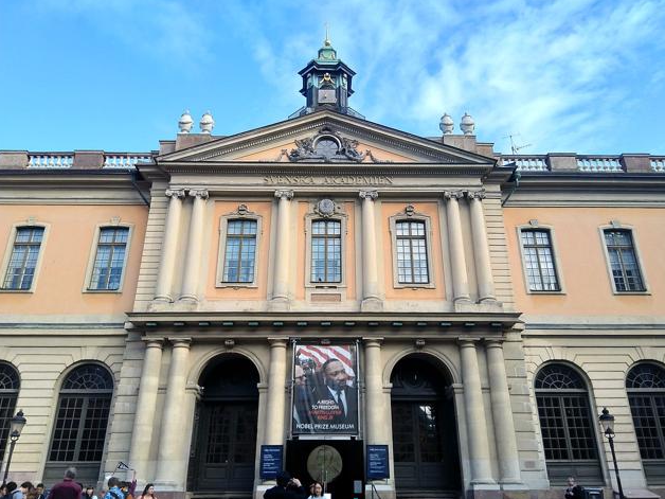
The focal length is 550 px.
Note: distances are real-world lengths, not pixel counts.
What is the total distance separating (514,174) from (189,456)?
15442 millimetres

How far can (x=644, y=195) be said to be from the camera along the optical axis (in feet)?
72.2

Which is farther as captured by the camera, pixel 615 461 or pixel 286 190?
pixel 286 190

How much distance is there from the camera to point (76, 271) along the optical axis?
20.4 metres

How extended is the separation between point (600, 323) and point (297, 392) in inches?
439

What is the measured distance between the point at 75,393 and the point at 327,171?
38.9 ft

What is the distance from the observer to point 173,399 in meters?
17.3

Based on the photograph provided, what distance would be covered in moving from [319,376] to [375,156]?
28.9ft

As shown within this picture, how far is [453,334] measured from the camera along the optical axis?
18.2 metres

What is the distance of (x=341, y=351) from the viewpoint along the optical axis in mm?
17933

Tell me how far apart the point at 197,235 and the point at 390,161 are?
7676mm

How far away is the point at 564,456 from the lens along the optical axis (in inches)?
714

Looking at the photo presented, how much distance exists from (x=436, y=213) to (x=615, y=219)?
7267 millimetres

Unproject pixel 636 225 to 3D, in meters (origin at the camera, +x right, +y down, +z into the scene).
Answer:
(11.97, -0.96, 21.56)

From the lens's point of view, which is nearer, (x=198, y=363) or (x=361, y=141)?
(x=198, y=363)

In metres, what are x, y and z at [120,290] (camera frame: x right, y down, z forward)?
(-7.67, 1.49, 19.89)

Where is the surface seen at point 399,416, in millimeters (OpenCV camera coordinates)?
(2286, 5685, 18658)

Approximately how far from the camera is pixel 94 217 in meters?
21.4

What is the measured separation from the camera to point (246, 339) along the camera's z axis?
18180 mm

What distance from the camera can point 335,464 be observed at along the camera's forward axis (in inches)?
656

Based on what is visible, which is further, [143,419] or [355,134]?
[355,134]
